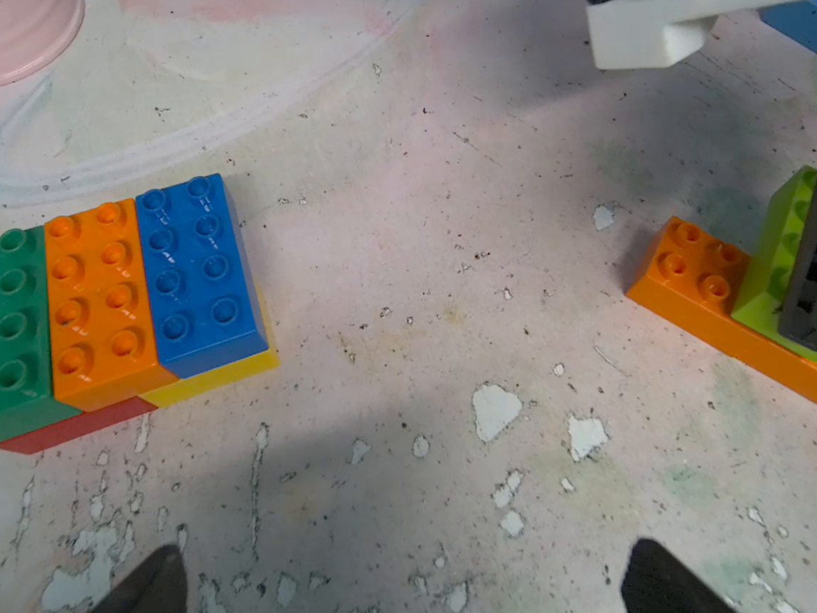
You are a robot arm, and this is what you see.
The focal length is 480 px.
* **the lego slab at 98,305 ahead of fingertips along the gripper's pointing direction:** 3 in
* **L/R of the lego slab at 98,305 w.r.t. gripper:** left
